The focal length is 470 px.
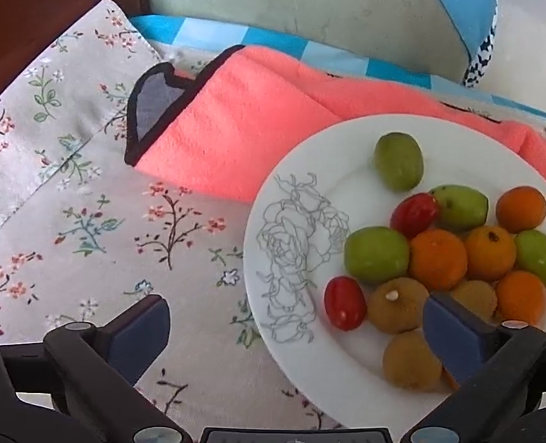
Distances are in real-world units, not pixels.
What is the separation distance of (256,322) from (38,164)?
179 millimetres

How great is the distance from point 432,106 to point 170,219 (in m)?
0.192

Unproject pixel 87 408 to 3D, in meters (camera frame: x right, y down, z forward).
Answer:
(-0.032, 0.033, 0.073)

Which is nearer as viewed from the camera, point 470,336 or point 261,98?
point 470,336

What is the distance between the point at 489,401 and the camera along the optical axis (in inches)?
2.71

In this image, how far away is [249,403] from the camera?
0.210 m

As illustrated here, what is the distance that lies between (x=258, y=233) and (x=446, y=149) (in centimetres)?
13.5

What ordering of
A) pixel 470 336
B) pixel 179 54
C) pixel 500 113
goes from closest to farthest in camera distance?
pixel 470 336 → pixel 500 113 → pixel 179 54

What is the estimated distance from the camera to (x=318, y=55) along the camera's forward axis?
0.384 m

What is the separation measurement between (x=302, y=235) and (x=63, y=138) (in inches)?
6.83

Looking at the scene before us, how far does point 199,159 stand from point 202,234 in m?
0.044

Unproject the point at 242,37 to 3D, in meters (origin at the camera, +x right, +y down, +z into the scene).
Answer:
(-0.028, -0.161, 0.392)

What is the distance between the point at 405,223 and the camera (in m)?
0.240

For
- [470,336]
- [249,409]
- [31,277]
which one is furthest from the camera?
[31,277]

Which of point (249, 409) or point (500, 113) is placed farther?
point (500, 113)

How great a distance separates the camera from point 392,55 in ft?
1.249

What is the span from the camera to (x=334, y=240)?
10.00 inches

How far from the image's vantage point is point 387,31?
14.37 inches

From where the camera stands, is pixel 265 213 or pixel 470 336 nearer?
pixel 470 336

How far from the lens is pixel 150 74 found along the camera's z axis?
33.8 cm

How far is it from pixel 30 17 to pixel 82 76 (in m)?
0.062

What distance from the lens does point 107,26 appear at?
0.339 m

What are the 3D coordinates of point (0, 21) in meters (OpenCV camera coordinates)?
(-0.186, -0.130, 0.259)
